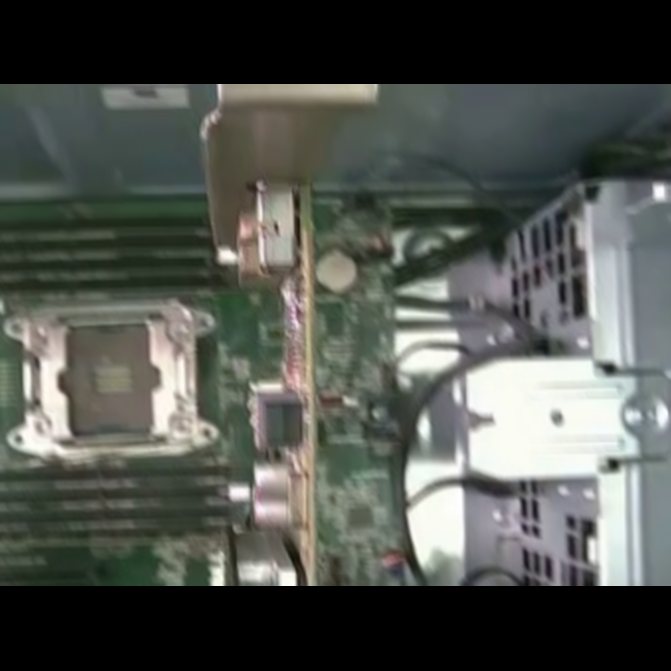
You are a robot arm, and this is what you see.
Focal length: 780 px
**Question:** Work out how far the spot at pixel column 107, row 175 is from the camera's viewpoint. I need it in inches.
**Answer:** 14.5 in.

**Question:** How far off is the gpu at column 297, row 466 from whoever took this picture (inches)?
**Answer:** 5.8 in.

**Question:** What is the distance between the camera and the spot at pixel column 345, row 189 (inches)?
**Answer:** 16.0 in.

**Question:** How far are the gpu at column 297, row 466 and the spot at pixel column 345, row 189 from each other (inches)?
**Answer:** 10.9 in.

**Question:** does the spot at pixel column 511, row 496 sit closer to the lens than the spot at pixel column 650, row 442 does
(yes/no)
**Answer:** No.

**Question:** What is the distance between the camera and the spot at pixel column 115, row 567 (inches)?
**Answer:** 14.4 in.

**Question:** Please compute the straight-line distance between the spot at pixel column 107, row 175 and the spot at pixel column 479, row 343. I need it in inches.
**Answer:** 8.1 in.

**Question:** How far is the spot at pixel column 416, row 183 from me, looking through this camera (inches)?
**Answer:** 15.9 in.

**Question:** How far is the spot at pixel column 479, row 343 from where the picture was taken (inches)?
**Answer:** 16.6 in.

